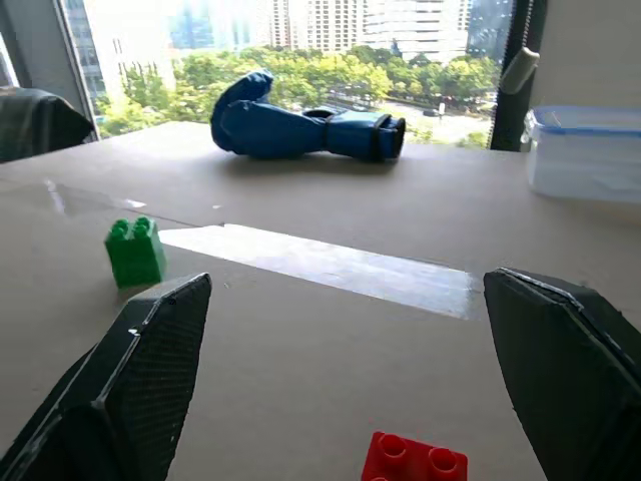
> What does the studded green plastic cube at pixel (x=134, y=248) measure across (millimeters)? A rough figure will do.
About 35 millimeters.
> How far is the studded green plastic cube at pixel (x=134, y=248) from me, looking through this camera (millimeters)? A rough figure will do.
About 278 millimeters.
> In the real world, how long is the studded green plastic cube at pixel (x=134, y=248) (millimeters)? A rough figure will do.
About 49 millimeters.
